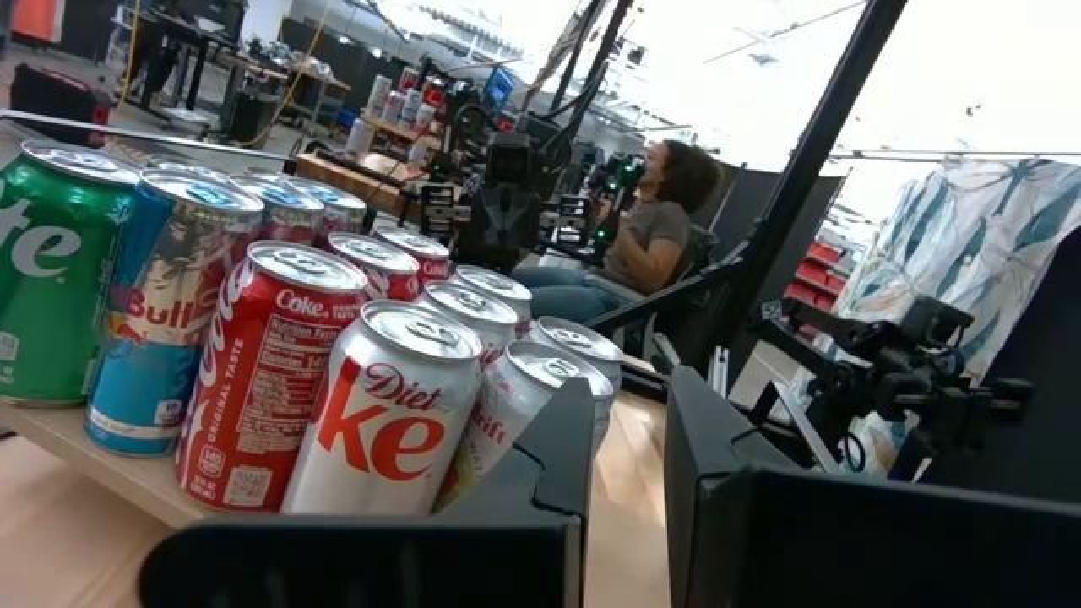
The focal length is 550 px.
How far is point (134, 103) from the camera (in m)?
4.80
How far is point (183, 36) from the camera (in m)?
4.81
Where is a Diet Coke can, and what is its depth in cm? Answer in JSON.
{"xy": [380, 421], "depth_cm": 21.5}
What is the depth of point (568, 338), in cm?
31.6
